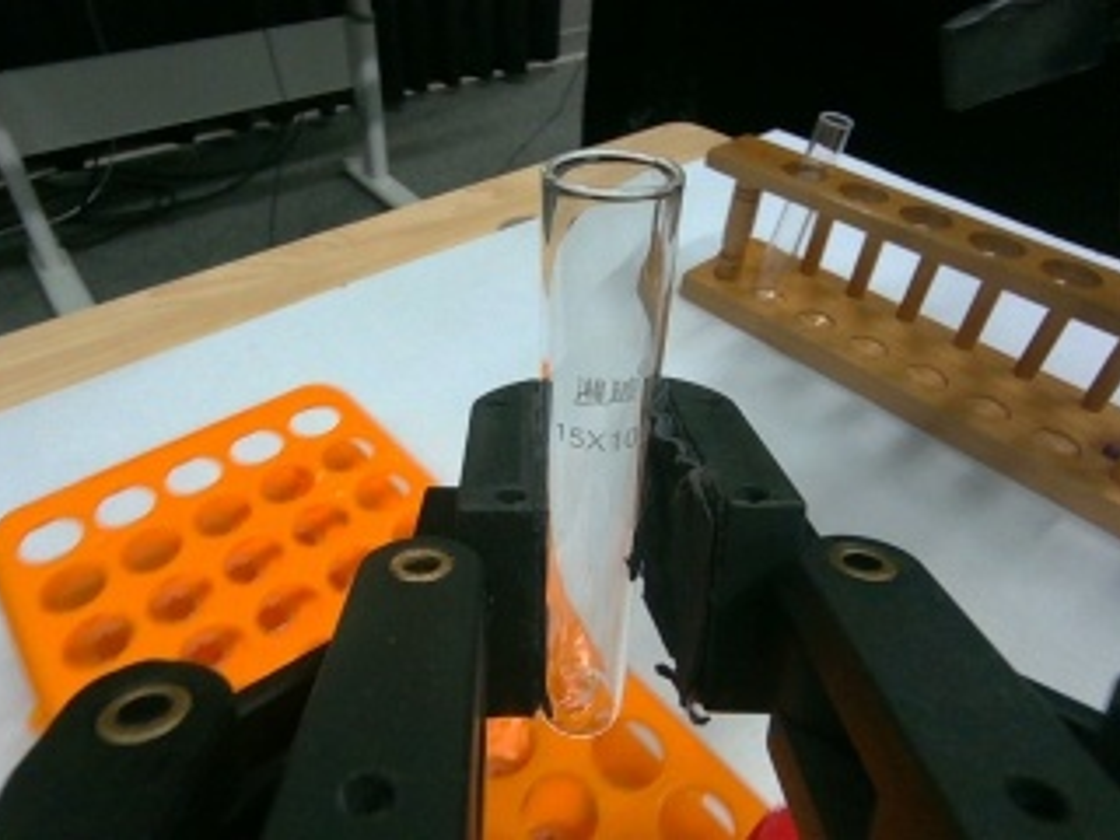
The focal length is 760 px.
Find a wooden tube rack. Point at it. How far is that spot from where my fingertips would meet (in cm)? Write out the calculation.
Where the fingertips would meet: at (589, 471), depth ≈ 11.4 cm
Wooden tube rack: at (1104, 460), depth ≈ 31.9 cm
Forward = object depth - fingertip depth = 31.9 - 11.4 = 20.5 cm
Right of the fingertips ≈ 23.6 cm
Down from the fingertips ≈ 0.9 cm
Straight-line distance = sqrt(forward^2 + right^2 + down^2) = sqrt(20.5^2 + 23.6^2 + 0.9^2) = 31.3 cm
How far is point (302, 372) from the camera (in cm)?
37.0
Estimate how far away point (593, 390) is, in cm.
7.8
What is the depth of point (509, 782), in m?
0.18
